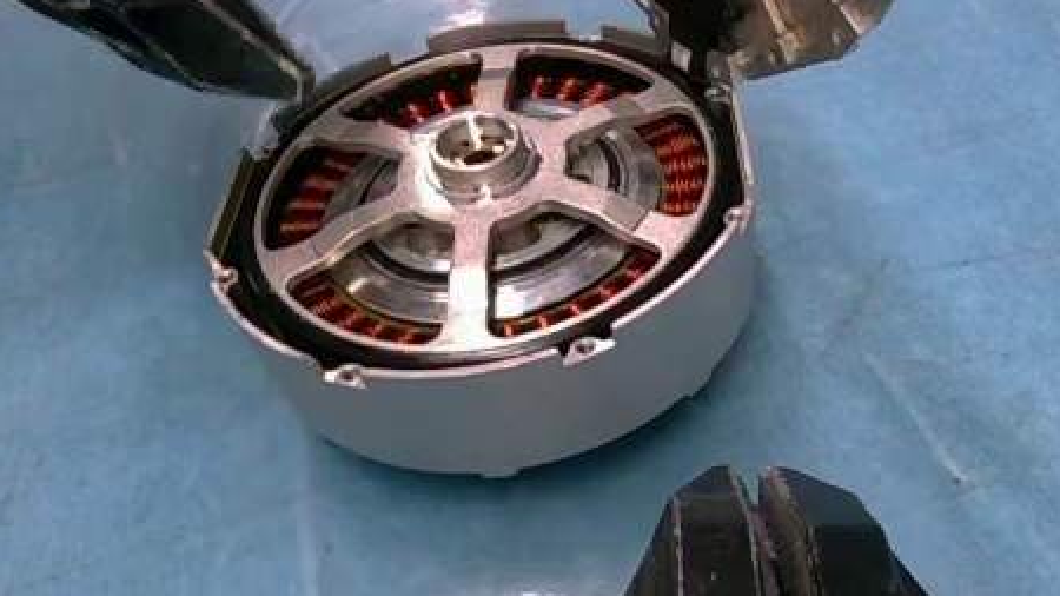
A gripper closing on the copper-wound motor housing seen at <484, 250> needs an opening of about 0.088 m.
